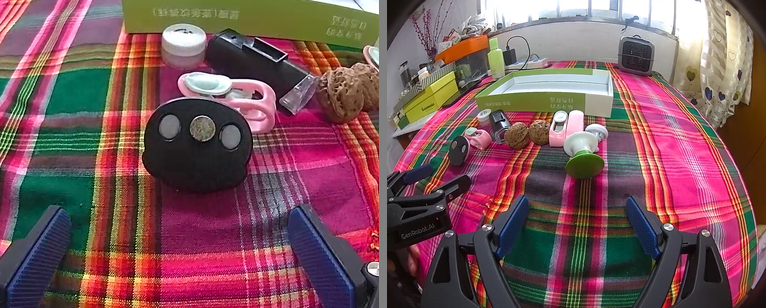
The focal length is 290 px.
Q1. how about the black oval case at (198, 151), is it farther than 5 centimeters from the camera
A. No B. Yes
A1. B

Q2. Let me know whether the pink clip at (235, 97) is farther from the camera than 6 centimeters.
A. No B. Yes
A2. B

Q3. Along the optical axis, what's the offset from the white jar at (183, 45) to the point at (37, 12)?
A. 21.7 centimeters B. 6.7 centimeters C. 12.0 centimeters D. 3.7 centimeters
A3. B

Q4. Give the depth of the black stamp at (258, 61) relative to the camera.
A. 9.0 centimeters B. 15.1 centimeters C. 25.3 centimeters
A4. B

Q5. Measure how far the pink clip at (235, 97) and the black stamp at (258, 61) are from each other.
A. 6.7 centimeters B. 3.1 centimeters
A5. B

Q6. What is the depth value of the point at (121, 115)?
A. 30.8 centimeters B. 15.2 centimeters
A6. B

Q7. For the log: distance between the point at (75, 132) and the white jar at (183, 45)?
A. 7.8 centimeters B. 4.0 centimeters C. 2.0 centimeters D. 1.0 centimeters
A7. A

